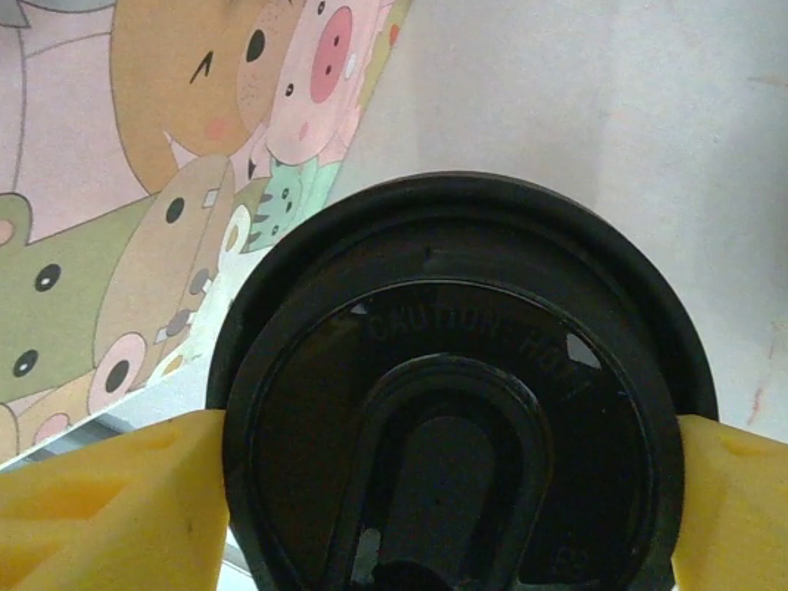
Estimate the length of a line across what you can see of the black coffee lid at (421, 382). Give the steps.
Physical size ≈ 8.5 cm
Edges: (209, 382), (712, 382)
Size in the image = 712 - 209 = 503 px
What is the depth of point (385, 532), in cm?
8.1
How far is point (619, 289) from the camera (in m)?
0.095
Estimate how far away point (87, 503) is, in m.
0.072
